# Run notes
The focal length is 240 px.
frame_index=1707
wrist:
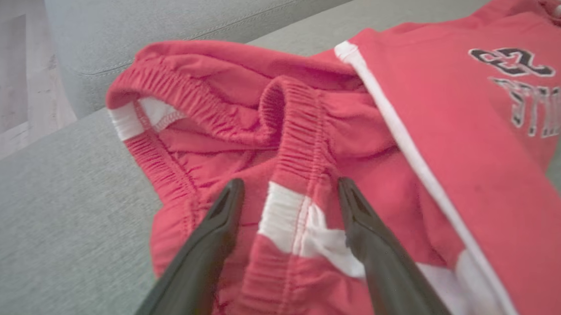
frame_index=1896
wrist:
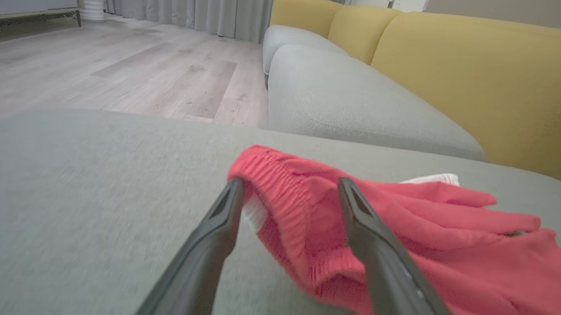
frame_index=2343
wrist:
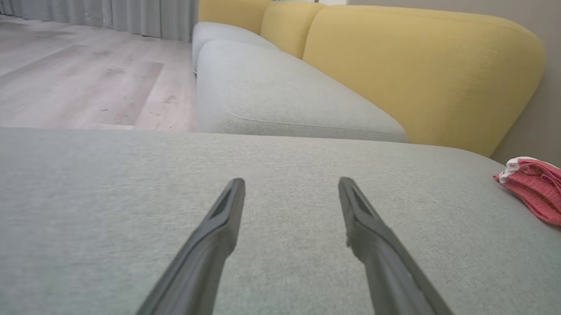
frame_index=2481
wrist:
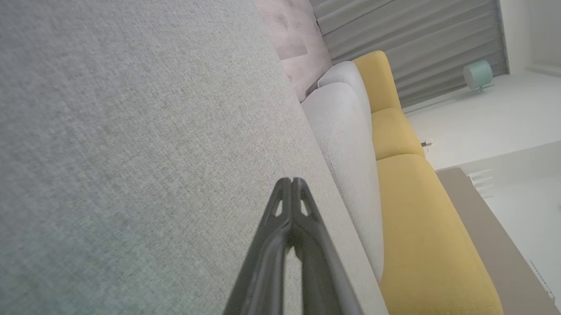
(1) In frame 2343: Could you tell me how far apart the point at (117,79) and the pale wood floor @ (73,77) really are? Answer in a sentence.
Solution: A straight line from the point at (117,79) to the pale wood floor @ (73,77) would be 21.6 centimetres long.
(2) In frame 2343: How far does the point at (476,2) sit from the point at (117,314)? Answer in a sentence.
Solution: The actual distance between the point at (117,314) and the point at (476,2) is close to 128.7 centimetres.
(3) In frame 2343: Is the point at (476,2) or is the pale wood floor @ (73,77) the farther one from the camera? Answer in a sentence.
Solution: Given the point at (476,2) and the pale wood floor @ (73,77), the farther one from the lens is the pale wood floor @ (73,77).
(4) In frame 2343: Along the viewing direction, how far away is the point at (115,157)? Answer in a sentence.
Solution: The z-distance from the camera to the point at (115,157) is 23.6 centimetres.
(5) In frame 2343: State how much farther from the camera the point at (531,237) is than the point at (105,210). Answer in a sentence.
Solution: Taking the point at (105,210) as the reference, the point at (531,237) is farther away by 7.5 centimetres.
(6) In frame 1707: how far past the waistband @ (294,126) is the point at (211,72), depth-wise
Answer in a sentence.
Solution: Behind the waistband @ (294,126), at a greater camera distance, sits the point at (211,72), by 2.7 centimetres.
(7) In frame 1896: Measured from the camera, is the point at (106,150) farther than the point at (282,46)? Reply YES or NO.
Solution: NO
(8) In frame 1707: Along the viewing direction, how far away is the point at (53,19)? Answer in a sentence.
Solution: The camera sees the point at (53,19) at a depth of 43.0 centimetres.
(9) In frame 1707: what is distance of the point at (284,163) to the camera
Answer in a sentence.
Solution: The point at (284,163) has a depth from the camera of 9.6 centimetres.
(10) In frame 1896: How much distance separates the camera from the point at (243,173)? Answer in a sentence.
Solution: Judging by eye, the point at (243,173) is 11.3 centimetres from the camera.
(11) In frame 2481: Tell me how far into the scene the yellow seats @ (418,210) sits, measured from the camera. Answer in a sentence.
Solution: Relative to the camera, the yellow seats @ (418,210) sit at a depth of 108.4 centimetres.
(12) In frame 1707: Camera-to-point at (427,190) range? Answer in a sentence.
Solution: Relative to the camera, the point at (427,190) sits at a depth of 8.8 centimetres.
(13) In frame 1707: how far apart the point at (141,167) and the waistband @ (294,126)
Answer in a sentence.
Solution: Measured in 3D, the distance from the point at (141,167) to the waistband @ (294,126) is 9.0 centimetres.
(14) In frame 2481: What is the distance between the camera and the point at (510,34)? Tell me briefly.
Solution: The depth of the point at (510,34) is 271.8 centimetres.
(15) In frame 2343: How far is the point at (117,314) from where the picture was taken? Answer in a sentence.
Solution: Along the camera's viewing axis, the point at (117,314) is 11.9 centimetres out.
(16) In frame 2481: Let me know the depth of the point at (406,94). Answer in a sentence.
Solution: Along the camera's viewing axis, the point at (406,94) is 338.4 centimetres out.
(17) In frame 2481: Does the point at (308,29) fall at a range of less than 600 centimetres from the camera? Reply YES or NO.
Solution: YES
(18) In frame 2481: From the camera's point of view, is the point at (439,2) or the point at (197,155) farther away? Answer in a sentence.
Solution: Seen from the camera, of the point at (197,155) and the point at (439,2) the further one is the point at (439,2).
